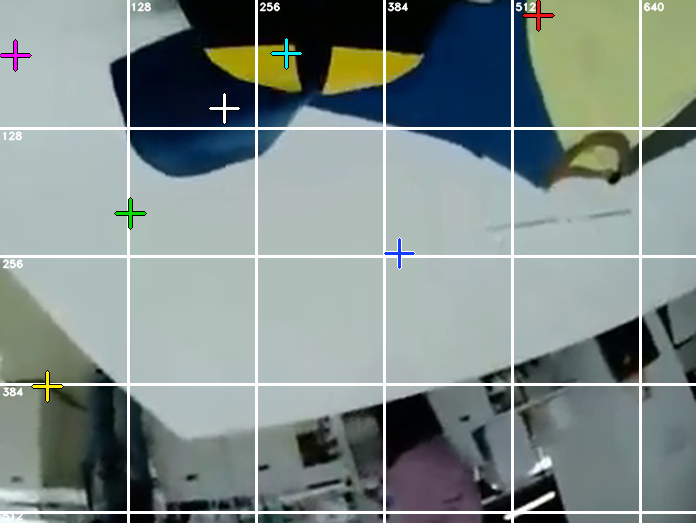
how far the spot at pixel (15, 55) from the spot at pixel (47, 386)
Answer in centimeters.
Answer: 268.9 cm.
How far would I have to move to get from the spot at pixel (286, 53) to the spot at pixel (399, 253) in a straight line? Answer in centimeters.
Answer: 33.6 cm.
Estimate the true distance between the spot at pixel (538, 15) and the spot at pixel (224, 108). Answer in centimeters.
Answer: 22.8 cm.
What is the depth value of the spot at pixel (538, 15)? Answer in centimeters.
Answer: 21.3 cm.
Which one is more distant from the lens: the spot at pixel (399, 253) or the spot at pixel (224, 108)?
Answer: The spot at pixel (399, 253).
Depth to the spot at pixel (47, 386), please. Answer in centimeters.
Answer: 196.0 cm.
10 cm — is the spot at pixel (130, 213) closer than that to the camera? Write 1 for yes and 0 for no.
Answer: 0
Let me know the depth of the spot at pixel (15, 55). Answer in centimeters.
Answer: 14.2 cm.
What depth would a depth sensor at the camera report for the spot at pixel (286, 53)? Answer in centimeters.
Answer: 8.7 cm.
